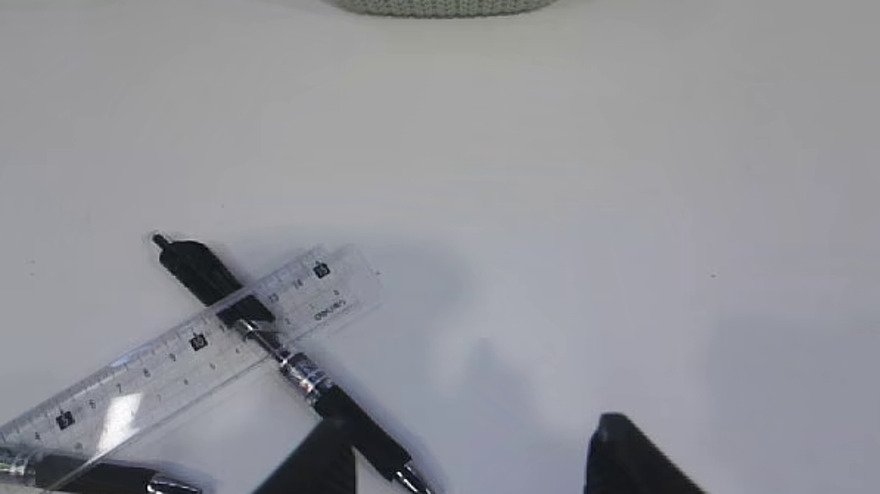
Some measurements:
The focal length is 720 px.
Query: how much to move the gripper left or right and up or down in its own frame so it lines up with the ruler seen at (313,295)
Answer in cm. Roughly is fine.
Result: Left: 5 cm, down: 4 cm
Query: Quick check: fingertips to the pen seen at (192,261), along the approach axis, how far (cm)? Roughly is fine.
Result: Approximately 15 cm
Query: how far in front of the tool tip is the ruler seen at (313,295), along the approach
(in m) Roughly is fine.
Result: Approximately 0.14 m
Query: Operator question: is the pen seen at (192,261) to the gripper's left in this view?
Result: Yes
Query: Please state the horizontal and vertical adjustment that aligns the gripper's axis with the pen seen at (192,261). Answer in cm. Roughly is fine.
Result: Left: 10 cm, down: 3 cm
